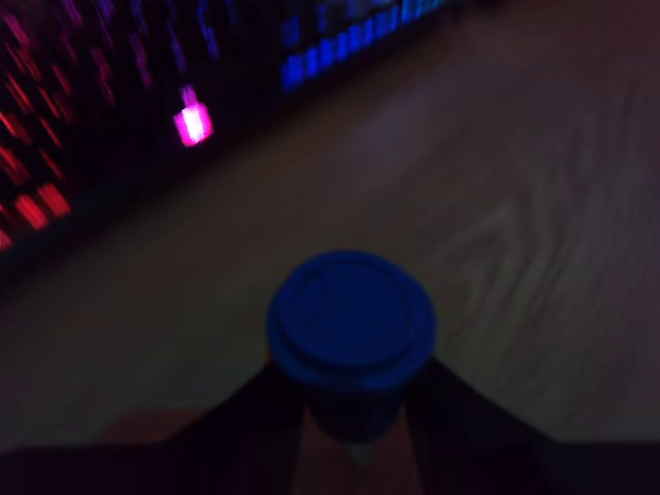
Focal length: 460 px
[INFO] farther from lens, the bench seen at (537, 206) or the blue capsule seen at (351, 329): The bench.
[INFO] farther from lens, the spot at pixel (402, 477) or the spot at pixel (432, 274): The spot at pixel (432, 274).
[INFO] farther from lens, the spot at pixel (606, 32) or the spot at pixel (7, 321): The spot at pixel (606, 32).
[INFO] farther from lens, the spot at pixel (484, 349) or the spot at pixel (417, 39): The spot at pixel (417, 39).
